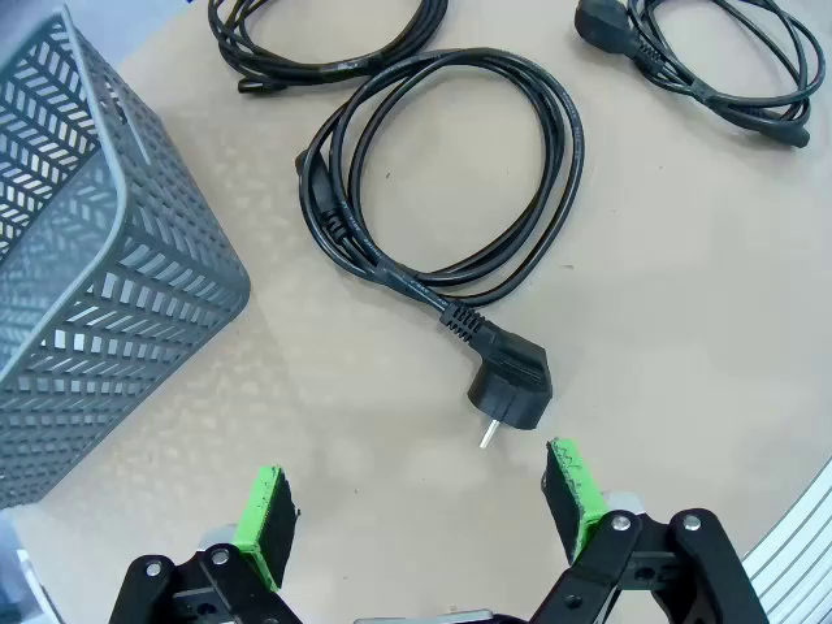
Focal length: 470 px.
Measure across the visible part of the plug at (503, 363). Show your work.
Physical size ≈ 3.5 cm
Edges: (477, 372), (545, 351)
Size in pixels = √((545 - 477)² + (372 - 351)²) = 71 px
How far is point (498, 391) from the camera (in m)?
0.208
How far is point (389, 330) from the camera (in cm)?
25.3
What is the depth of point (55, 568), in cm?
25.9
